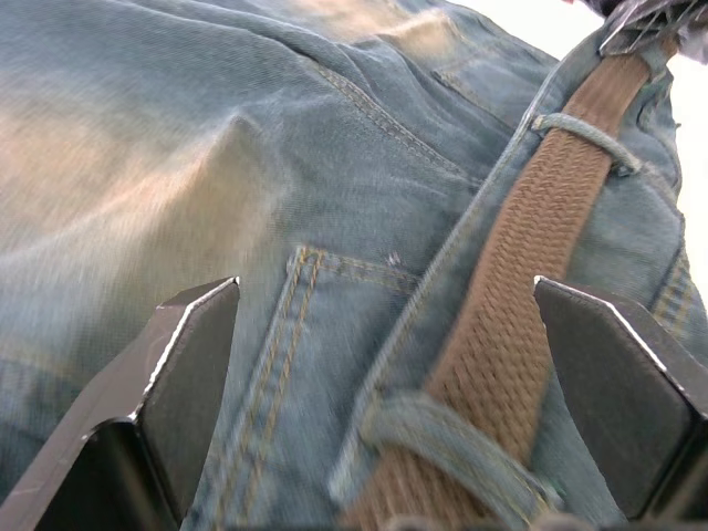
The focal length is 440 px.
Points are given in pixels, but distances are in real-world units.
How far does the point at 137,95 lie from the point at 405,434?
0.574ft

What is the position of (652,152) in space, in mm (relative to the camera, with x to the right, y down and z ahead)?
(173, -65, 248)

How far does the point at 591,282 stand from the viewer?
7.30 inches

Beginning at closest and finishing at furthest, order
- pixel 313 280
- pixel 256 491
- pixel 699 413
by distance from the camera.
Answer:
pixel 699 413
pixel 256 491
pixel 313 280

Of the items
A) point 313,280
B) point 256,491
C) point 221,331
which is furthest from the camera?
point 313,280

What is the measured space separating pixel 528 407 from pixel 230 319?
92 mm

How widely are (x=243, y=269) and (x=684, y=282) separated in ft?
0.633

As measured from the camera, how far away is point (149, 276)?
133 millimetres

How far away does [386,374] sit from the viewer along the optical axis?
13.6cm

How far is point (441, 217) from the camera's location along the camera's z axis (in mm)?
191

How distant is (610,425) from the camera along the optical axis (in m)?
0.073

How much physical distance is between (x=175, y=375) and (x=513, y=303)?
0.120 m

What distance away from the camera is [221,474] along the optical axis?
11.5cm

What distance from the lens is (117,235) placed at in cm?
14.0

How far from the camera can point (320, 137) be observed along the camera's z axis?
0.194 meters

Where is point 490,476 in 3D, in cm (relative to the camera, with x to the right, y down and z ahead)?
(3.7, 5.6, 11.4)

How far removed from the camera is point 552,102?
0.739 feet

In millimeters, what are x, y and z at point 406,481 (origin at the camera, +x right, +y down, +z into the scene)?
(14, 58, 116)

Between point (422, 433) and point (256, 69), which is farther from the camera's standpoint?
point (256, 69)

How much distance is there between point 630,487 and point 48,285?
146 mm

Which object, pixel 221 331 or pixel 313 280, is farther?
pixel 313 280

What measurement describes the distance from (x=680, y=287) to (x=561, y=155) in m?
0.079

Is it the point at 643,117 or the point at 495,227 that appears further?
the point at 643,117
